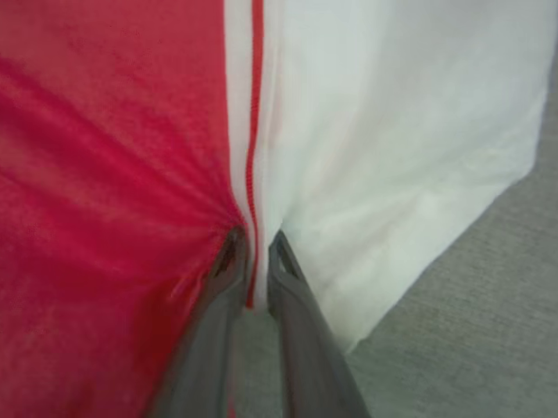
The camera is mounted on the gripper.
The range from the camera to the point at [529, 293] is nine centimetres.
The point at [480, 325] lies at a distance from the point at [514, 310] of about one centimetre.
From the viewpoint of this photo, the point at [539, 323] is ten centimetres away.
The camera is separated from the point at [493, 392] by ten centimetres.
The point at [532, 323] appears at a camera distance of ten centimetres.
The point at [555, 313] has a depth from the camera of ten centimetres.
